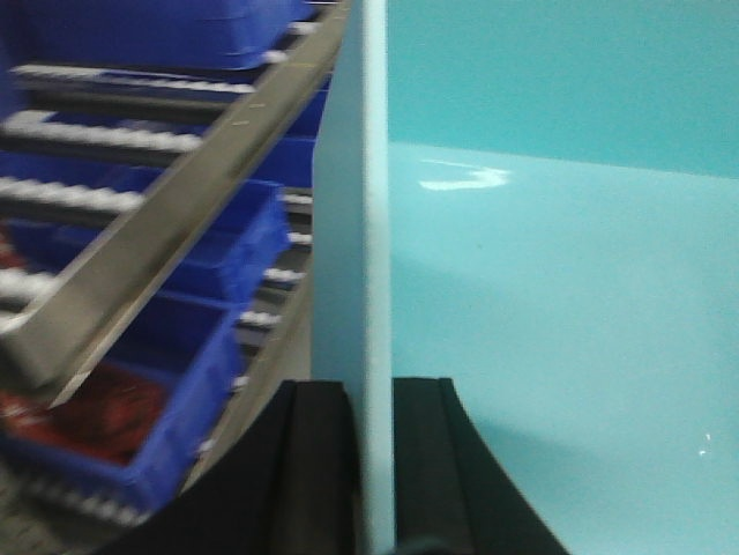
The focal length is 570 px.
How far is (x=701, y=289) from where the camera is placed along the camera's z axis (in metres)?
0.233

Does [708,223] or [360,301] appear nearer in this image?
[360,301]

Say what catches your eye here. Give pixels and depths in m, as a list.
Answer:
- thin wall [370,232]: 0.110 m

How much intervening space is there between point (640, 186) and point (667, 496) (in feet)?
0.405

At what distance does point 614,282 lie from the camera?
23.3cm

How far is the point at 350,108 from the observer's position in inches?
5.69

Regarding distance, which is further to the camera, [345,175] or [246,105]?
[246,105]

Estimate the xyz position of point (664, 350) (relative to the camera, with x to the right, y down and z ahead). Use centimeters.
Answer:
(12.1, 3.9, 22.6)

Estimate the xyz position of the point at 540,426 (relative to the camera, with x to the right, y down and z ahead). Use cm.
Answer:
(7.2, 6.8, 22.4)

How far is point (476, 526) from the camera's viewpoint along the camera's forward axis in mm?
73

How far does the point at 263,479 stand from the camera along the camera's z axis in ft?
0.268

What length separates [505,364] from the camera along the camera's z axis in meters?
0.232

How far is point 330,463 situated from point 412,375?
0.496ft

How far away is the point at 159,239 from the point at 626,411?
43.2 centimetres

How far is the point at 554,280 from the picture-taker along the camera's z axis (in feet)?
0.771

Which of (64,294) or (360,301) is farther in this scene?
(64,294)

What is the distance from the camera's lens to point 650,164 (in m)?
0.251

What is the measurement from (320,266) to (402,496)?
126 mm
